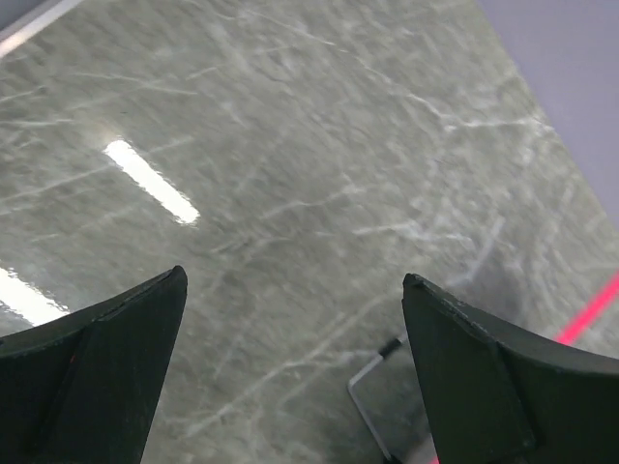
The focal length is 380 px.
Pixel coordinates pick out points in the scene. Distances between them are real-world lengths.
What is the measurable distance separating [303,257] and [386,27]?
27.2 cm

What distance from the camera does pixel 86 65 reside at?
29.8 centimetres

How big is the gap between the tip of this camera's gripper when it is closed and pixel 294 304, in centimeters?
22.7

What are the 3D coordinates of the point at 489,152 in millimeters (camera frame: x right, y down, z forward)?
(234, -106, 483)

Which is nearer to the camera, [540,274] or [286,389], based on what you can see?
[286,389]

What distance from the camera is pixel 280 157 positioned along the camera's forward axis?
365mm

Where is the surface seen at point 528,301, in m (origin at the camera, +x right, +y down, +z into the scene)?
(0.301, 0.091, 0.513)

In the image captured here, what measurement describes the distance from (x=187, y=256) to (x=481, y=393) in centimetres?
28.7

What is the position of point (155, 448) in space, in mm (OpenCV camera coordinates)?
(-130, 181, 318)

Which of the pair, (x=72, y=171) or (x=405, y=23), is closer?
(x=72, y=171)

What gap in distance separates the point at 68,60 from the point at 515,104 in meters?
0.512

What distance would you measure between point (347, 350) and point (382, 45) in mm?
332

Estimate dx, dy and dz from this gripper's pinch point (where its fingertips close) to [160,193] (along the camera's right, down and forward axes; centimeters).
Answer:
(-11.9, -5.2, 17.1)

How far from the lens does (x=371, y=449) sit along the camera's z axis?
40.7cm

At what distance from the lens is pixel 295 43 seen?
0.372m

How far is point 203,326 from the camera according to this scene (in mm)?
334

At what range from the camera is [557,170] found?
0.539 meters

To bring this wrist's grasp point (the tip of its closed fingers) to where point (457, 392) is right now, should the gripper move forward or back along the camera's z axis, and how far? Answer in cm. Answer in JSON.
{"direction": "back", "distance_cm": 5.6}

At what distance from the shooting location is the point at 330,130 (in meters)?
0.387

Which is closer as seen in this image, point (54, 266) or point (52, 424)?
point (52, 424)

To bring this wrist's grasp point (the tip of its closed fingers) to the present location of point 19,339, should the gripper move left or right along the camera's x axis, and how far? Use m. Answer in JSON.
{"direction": "left", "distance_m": 0.056}

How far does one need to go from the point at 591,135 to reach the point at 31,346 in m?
0.640

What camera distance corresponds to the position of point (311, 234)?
37.9 centimetres

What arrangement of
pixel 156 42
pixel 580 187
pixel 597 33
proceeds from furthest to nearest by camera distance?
pixel 580 187, pixel 597 33, pixel 156 42

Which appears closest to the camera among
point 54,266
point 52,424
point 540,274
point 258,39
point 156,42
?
point 52,424

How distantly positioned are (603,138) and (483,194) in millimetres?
193

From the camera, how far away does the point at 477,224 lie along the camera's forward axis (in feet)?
1.552
